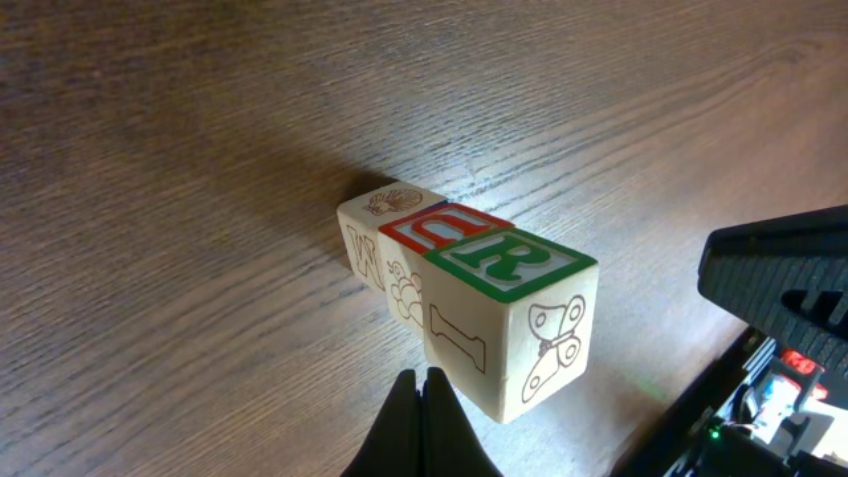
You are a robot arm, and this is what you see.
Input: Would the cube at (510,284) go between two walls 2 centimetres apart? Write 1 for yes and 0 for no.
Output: 0
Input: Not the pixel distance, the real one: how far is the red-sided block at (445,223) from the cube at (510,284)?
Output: 3.8 centimetres
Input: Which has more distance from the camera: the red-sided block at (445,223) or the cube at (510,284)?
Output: the red-sided block
